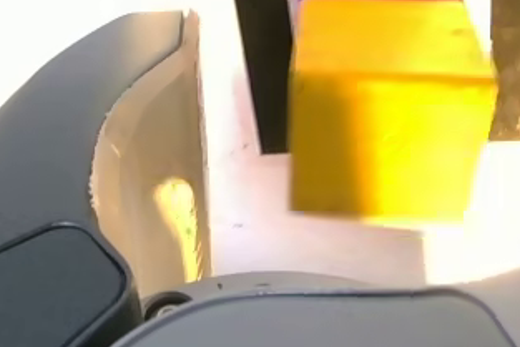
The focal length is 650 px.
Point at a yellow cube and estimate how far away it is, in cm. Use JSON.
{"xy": [391, 77], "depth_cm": 13.2}
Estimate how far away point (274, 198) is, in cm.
25.6
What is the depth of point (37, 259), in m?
0.07
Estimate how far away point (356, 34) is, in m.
0.15
